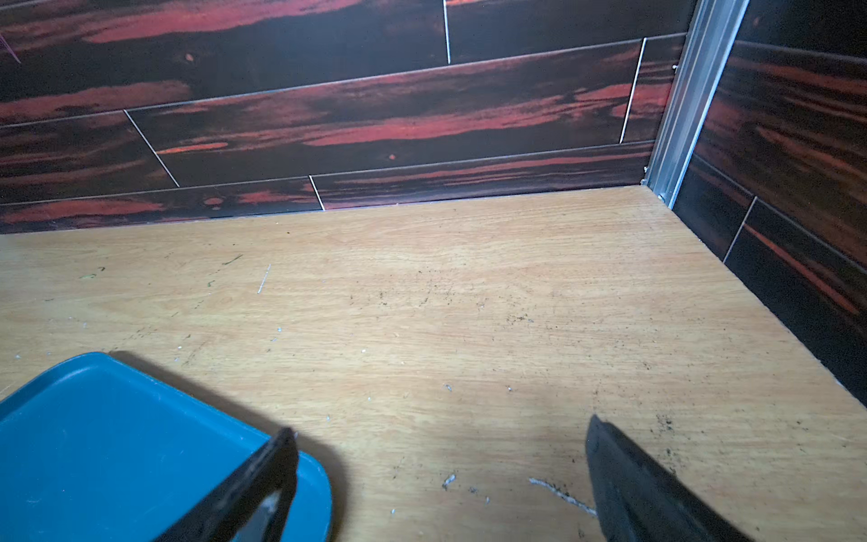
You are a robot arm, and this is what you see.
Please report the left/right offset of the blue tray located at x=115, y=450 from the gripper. Maybe 0.228 m left.
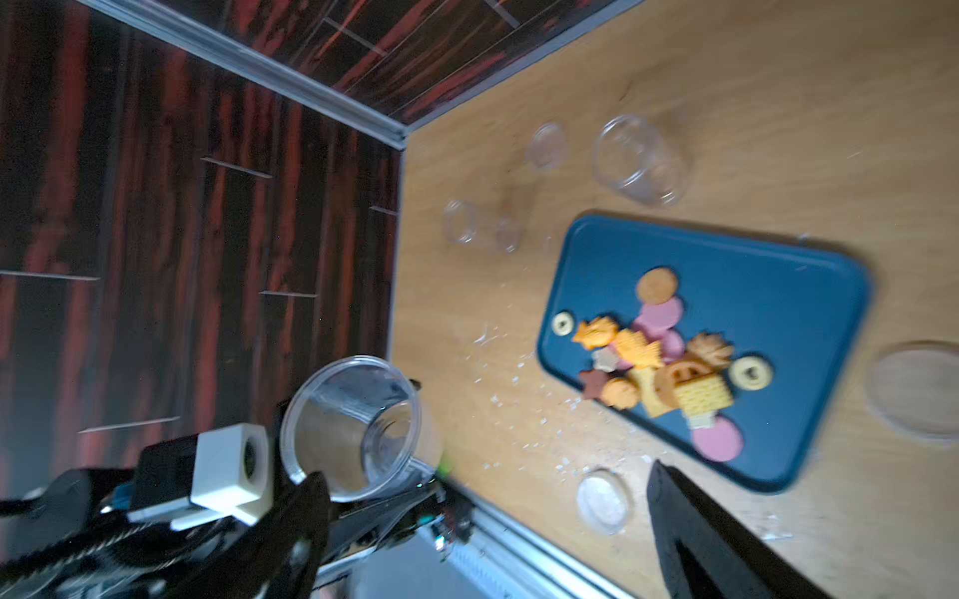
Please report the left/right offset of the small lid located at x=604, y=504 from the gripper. Maybe 0.150 m right.
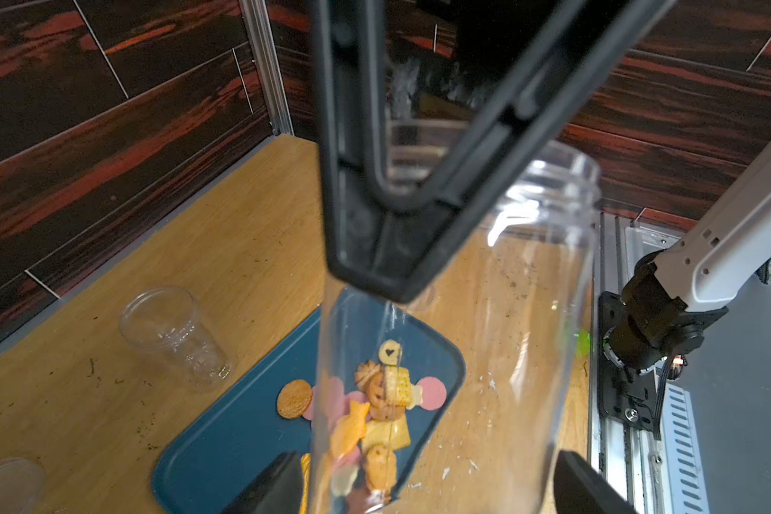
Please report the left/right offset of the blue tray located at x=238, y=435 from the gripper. Maybe 0.204 m left.
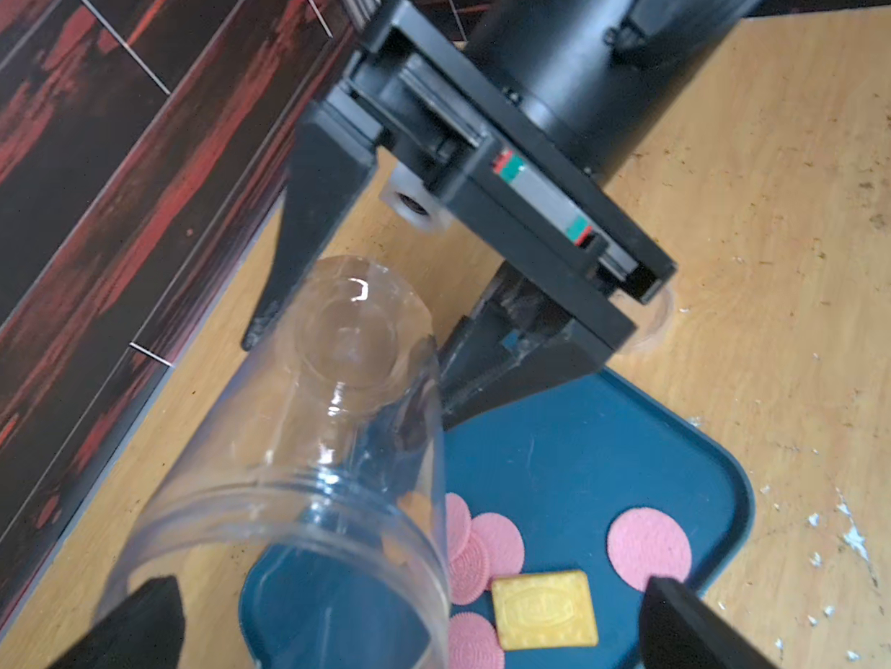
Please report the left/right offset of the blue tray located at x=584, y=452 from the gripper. Maybe 0.116 m right.
